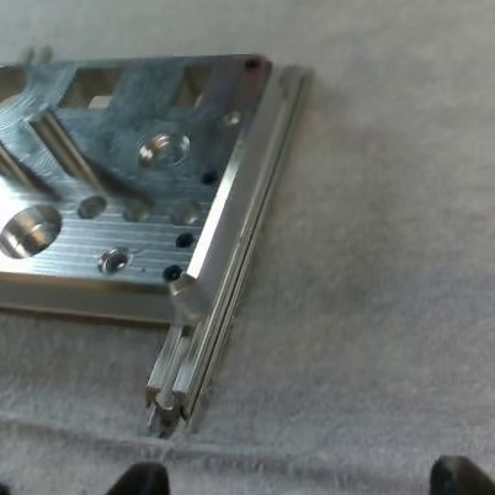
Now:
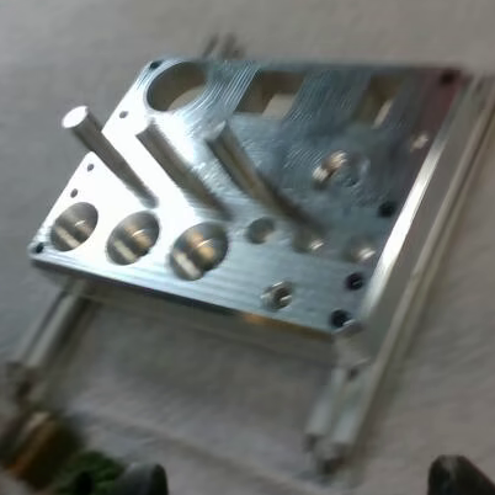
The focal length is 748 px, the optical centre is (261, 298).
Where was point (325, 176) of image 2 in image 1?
[150, 156]
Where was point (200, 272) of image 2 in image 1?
[33, 254]
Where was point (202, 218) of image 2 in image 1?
[31, 202]
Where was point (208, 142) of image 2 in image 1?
[32, 123]
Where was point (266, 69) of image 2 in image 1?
[85, 67]
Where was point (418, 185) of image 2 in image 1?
[235, 156]
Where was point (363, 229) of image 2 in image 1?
[189, 197]
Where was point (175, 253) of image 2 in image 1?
[6, 234]
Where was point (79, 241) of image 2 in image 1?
out of view
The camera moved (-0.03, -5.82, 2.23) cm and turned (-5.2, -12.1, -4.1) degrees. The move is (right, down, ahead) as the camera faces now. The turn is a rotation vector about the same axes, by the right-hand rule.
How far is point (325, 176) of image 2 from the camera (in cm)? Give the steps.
Same point in image 1: (150, 156)
Lens distortion: small
Without the rotation = (150, 156) rotated by (5.2, 12.1, 4.1) degrees = (321, 83)
Disparity in y = 83 - 176 = -93 px
Pixels from centre = 83 - 298 = -215 px
Depth = (focal length * move down - pixels from centre * move ahead) / disparity = (748 * (-5.82) - (-215) * 2.23) / (-93) = (-4353.36 - (-479.45)) / (-93) = -3873.91 / (-93) = 41.7 cm
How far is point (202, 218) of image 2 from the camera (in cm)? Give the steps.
Same point in image 1: (31, 202)
Lens distortion: small
Without the rotation = (31, 202) rotated by (5.2, 12.1, 4.1) degrees = (203, 127)
Disparity in y = 127 - 218 = -91 px
Pixels from centre = 127 - 298 = -171 px
Depth = (focal length * move down - pixels from centre * move ahead) / disparity = (748 * (-5.82) - (-171) * 2.23) / (-91) = (-4353.36 - (-381.33)) / (-91) = -3972.03 / (-91) = 43.6 cm
